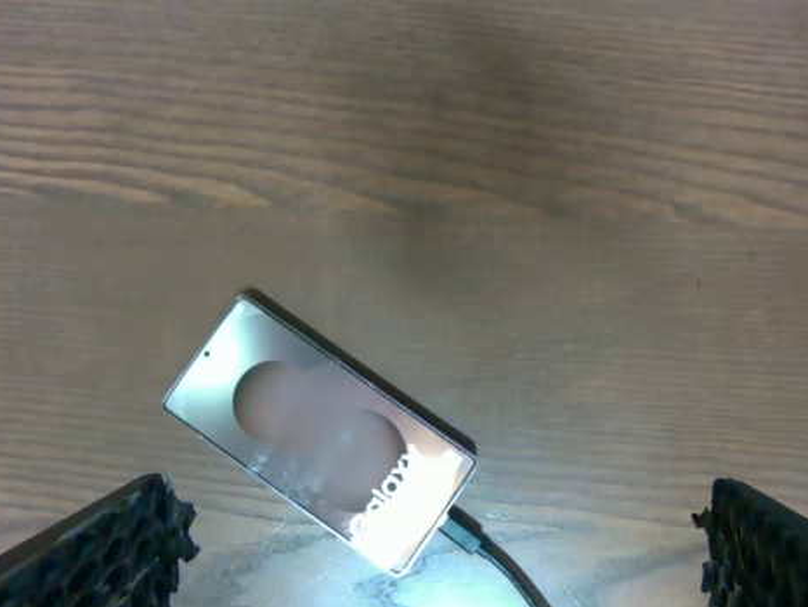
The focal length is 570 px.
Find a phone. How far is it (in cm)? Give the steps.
Position in the image: (323, 430)
Edges: (203, 343), (443, 517)
Size in the image = sqrt((443 - 203)**2 + (517 - 343)**2) = 296 px
Real size ~ 16.3 cm
Depth = focal length * real size / size in the image = 570 * 16.3 / 296 = 31.4 cm
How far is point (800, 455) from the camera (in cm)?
32.6
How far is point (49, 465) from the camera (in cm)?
31.1
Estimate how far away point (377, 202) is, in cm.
33.4
